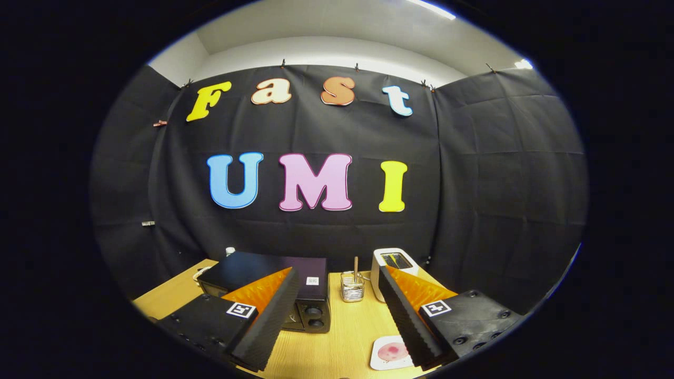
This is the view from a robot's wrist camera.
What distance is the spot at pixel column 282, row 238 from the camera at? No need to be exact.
around 82 cm

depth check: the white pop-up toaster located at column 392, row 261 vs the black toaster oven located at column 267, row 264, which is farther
the white pop-up toaster

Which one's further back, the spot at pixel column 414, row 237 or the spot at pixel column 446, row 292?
the spot at pixel column 414, row 237

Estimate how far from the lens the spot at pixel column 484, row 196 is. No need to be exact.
around 71 cm

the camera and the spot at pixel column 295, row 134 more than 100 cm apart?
no

